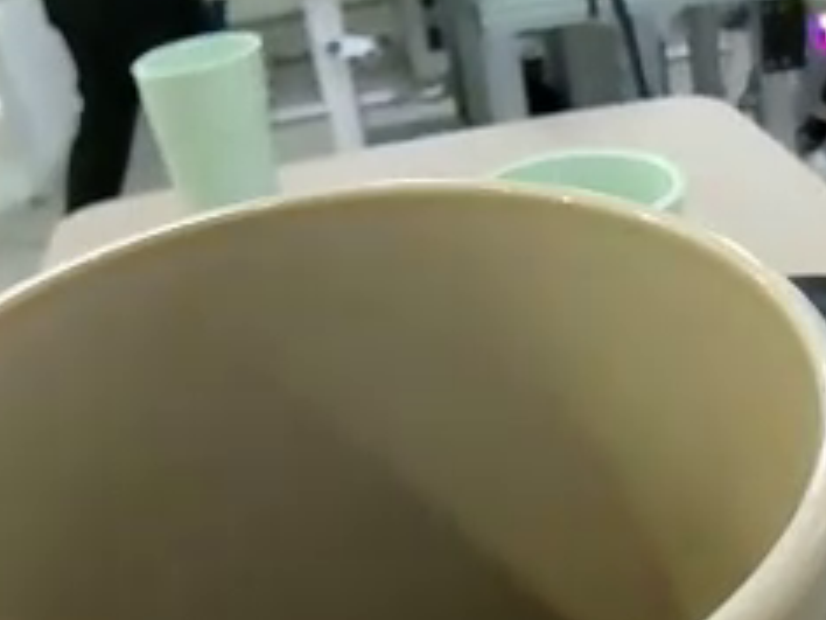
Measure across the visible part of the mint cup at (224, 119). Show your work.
Real span ≈ 7.6 cm
Edge pixels: (157, 133), (266, 111)
Apparent span = √((266 - 157)² + (133 - 111)²) = 111 px
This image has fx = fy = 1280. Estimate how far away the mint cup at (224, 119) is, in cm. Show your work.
Depth = focal length × real span / apparent span = 1280 × 7.6 / 111 = 87.6 cm
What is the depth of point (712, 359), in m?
0.10
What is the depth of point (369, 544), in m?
0.14
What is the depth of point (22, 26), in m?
4.26
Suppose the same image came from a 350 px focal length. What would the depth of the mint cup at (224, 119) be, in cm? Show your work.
Depth = focal length × real span / apparent span = 350 × 7.6 / 111 = 24.0 cm
